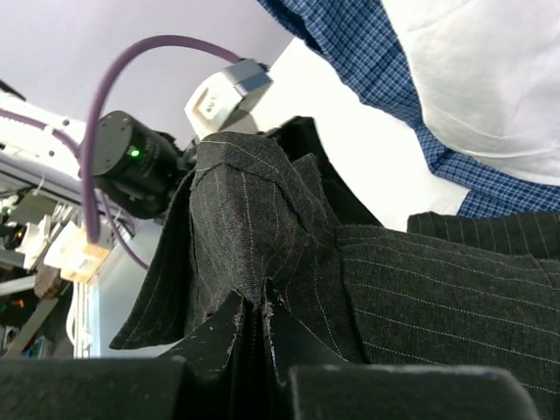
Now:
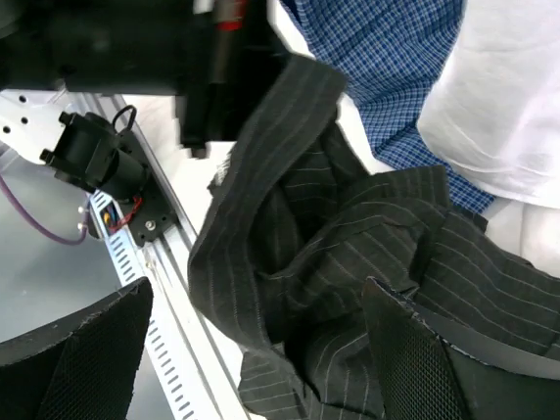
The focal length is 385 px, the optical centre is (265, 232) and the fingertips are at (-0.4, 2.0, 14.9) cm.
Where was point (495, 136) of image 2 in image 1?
[485, 113]
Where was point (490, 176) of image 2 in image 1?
[521, 161]
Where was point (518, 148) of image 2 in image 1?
[538, 124]
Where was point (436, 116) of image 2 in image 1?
[425, 107]
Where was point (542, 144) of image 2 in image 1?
out of view
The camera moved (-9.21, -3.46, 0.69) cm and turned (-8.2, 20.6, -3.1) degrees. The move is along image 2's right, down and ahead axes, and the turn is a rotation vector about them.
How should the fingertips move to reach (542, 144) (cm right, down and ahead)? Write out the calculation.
Same point in image 1: out of view, so can't triangulate
Estimated depth ≈ 28.5 cm
Right of the camera ≈ 20.9 cm
Down from the camera ≈ -6.6 cm
From the fingertips = (right, down, depth) - fingertips = (20.9, -6.6, 28.5) - (-0.4, 2.0, 14.9) = (21.3, -8.6, 13.6) cm
Between the fingers? no
